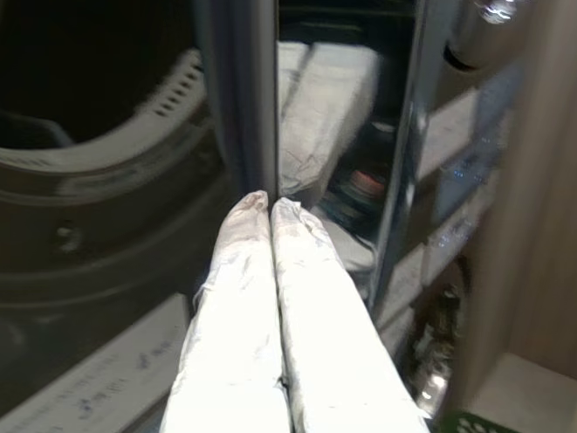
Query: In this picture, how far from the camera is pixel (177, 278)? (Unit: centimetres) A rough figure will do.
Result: The depth is 50 centimetres.
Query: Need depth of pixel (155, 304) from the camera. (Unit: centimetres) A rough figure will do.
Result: 48 centimetres, roughly.
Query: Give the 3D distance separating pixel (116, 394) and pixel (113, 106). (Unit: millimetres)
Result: They're about 239 millimetres apart.
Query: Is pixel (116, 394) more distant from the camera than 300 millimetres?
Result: yes
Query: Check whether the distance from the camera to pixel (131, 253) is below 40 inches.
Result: yes
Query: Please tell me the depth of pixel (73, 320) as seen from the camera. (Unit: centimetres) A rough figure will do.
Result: 41 centimetres from the camera.
